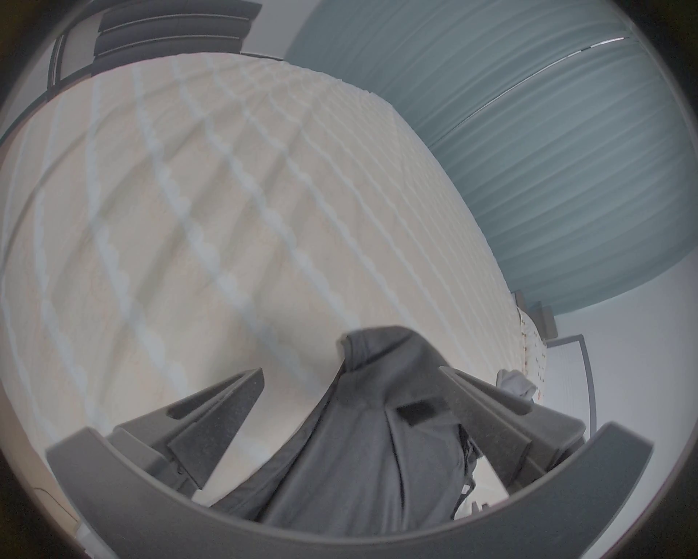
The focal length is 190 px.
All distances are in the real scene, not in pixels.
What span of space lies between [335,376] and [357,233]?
17.7cm

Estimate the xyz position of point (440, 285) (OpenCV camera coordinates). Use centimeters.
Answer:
(18.4, 1.3, 35.4)

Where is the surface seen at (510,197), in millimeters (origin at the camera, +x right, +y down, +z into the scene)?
(1074, -539, 944)

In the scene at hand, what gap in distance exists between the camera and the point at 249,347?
0.134 meters

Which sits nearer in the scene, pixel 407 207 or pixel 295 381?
pixel 295 381

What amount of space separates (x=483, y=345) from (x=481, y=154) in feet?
3.938

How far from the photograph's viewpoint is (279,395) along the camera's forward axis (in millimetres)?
134

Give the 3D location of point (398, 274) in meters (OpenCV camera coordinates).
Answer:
(0.076, -0.007, 0.278)

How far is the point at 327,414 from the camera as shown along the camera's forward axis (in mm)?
145

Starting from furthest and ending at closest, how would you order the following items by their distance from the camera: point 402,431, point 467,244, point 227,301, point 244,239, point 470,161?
point 470,161, point 467,244, point 402,431, point 244,239, point 227,301

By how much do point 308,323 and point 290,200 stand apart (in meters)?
0.138

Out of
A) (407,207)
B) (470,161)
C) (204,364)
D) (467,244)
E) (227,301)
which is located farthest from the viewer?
(470,161)

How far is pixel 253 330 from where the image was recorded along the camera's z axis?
0.140 meters

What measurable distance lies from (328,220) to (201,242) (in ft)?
0.470

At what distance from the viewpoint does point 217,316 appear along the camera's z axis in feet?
0.416

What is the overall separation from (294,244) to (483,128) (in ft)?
4.631

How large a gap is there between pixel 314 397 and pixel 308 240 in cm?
15.6

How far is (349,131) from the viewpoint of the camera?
1.166 feet

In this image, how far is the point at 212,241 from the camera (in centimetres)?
13.9

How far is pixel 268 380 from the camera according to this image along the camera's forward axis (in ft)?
0.436

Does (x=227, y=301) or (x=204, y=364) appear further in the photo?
(x=227, y=301)

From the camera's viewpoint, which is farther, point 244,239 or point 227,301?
point 244,239

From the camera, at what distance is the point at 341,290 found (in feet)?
0.674
